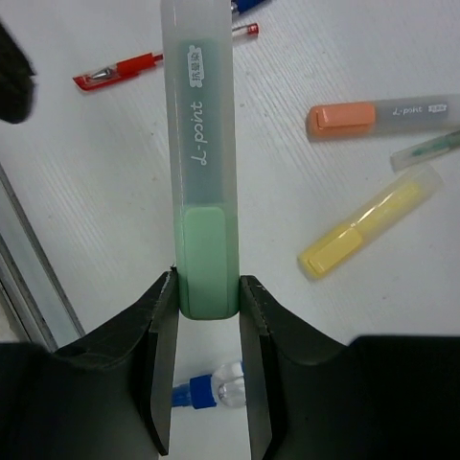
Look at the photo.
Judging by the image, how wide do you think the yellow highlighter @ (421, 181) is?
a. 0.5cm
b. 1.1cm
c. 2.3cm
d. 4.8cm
c. 2.3cm
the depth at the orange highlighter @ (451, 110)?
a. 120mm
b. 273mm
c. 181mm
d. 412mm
b. 273mm
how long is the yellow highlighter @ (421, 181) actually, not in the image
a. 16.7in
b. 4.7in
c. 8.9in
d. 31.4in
b. 4.7in
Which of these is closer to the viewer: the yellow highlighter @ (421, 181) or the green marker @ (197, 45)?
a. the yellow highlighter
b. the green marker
b. the green marker
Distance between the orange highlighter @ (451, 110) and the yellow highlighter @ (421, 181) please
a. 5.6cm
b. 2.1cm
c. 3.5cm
a. 5.6cm
